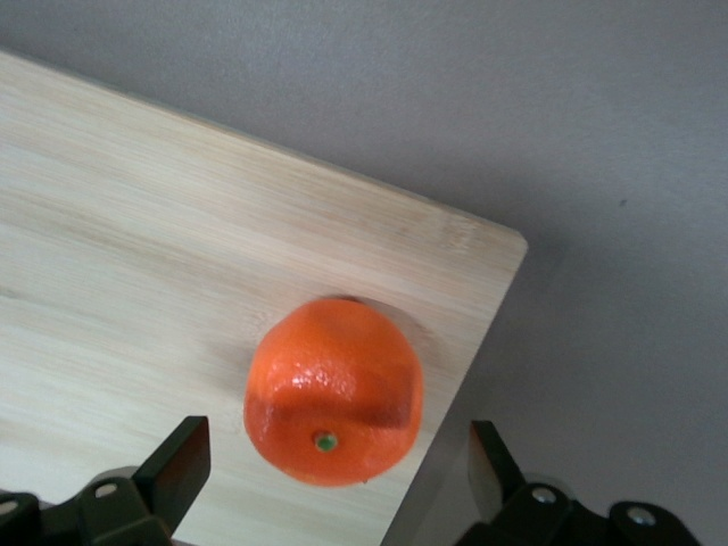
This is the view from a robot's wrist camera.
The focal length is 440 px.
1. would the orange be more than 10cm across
No
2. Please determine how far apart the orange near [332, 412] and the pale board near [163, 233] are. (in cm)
11.1cm
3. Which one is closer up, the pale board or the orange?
The orange
